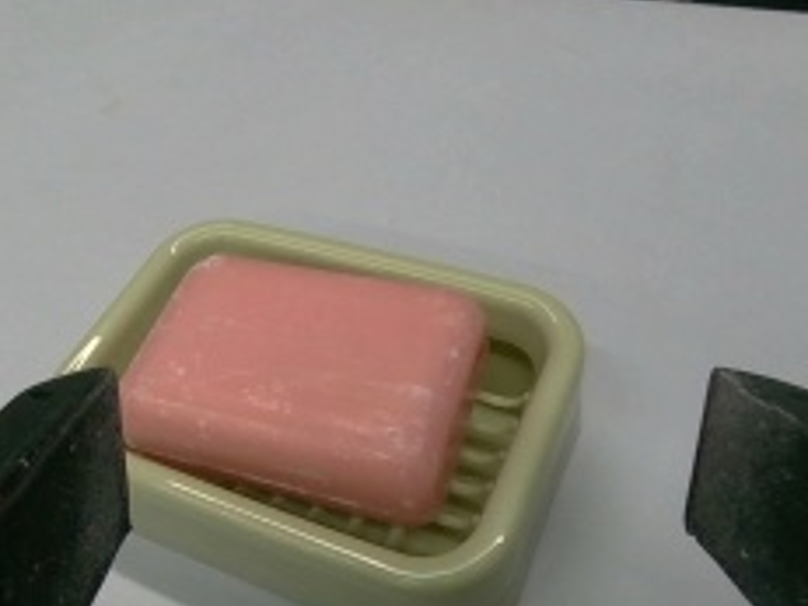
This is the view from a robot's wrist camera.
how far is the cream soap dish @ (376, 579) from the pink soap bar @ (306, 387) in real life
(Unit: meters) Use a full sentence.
The distance of the pink soap bar @ (306, 387) from the cream soap dish @ (376, 579) is about 0.042 m.
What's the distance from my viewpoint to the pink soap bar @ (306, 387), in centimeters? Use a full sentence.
Measured from the camera, the pink soap bar @ (306, 387) is 16.3 cm away.
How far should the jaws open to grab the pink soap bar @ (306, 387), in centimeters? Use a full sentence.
The pink soap bar @ (306, 387) is approximately 5.3 cm in width.
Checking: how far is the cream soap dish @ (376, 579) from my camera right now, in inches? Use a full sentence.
From the viewpoint of this photo, the cream soap dish @ (376, 579) is 6.0 in away.
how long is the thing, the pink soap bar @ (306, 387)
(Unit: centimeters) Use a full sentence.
Judging from the image, the pink soap bar @ (306, 387) is about 7.5 cm long.
